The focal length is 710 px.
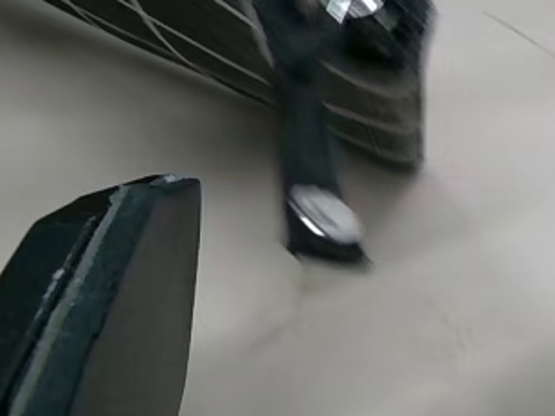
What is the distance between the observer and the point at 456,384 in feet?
0.533

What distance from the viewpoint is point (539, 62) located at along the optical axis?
0.988 feet

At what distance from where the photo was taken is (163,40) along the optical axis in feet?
0.613

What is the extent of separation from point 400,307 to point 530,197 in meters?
0.071

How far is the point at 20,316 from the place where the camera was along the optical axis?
2.53 inches

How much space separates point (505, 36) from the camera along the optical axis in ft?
1.028

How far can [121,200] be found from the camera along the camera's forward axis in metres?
0.080

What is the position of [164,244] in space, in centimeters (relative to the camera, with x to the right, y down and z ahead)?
(-1.3, 0.4, 8.4)

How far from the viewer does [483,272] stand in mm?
192

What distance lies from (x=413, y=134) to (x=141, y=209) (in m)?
0.130

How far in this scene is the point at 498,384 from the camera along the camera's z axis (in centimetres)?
16.4

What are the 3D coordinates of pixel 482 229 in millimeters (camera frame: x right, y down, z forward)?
(60, 6, 205)

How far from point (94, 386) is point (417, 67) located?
11.1 cm

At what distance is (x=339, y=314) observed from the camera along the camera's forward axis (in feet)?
0.567

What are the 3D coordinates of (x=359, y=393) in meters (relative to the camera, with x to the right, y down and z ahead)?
(0.018, 0.039, 0.157)
